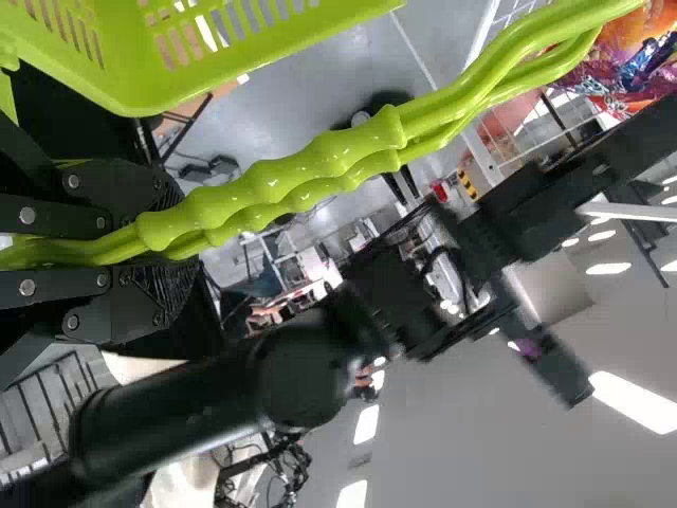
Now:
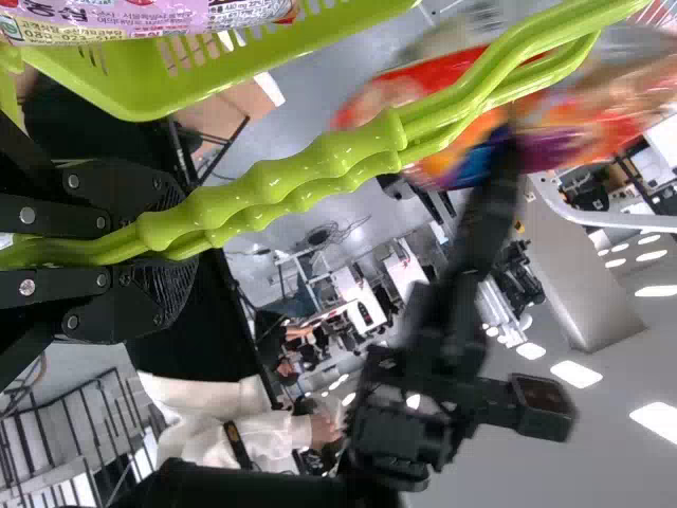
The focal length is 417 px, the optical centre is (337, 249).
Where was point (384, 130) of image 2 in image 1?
moved
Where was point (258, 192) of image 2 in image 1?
moved
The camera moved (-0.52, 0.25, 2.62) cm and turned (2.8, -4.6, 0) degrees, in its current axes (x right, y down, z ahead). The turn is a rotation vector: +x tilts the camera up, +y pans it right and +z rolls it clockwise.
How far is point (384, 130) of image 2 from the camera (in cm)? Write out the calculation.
Same point in image 1: it moved, so can't triangulate
Depth ≈ 13.8 cm
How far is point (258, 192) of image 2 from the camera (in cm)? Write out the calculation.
Same point in image 1: it moved, so can't triangulate
Depth ≈ 13.9 cm
